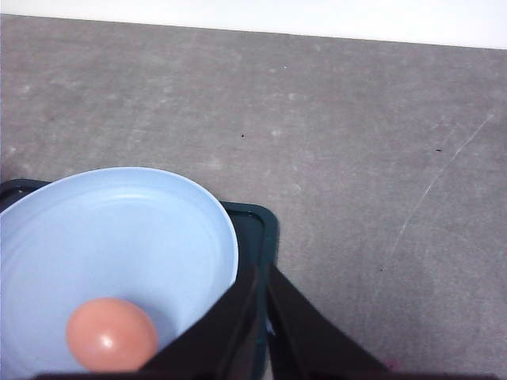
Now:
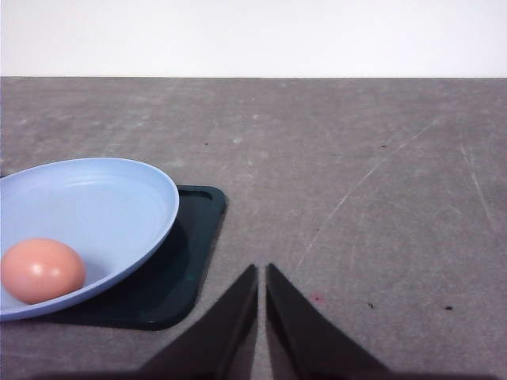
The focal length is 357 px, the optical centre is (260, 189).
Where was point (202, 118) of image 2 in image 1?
[232, 95]
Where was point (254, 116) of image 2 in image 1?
[291, 96]
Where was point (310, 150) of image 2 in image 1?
[359, 151]
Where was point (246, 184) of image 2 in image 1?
[296, 200]
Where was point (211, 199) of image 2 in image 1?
[262, 223]
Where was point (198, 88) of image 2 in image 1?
[220, 46]
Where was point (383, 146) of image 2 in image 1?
[439, 150]
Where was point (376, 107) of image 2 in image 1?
[425, 89]
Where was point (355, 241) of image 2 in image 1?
[422, 287]
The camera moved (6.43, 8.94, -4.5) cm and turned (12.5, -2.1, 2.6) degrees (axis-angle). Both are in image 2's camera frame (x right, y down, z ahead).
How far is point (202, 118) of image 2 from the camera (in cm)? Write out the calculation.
In image 1: (232, 95)
Lens distortion: small
Without the rotation = (232, 95) rotated by (-12.5, 2.1, -2.6) degrees = (244, 176)
Shift in y = 176 - 118 = 58 px
Pixels from centre = 176 - 189 = -13 px
Depth = (focal length * move down - pixels from centre * move ahead) / shift = (357 * 8.94 - (-13) * (-4.5)) / 58 = (3191.58 - 58.5) / 58 = 3133.08 / 58 = 54.0 cm
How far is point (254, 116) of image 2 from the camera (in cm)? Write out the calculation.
In image 1: (291, 96)
Lens distortion: small
Without the rotation = (291, 96) rotated by (-12.5, 2.1, -2.6) degrees = (301, 174)
Shift in y = 174 - 116 = 58 px
Pixels from centre = 174 - 189 = -15 px
Depth = (focal length * move down - pixels from centre * move ahead) / shift = (357 * 8.94 - (-15) * (-4.5)) / 58 = (3191.58 - 67.5) / 58 = 3124.08 / 58 = 53.9 cm
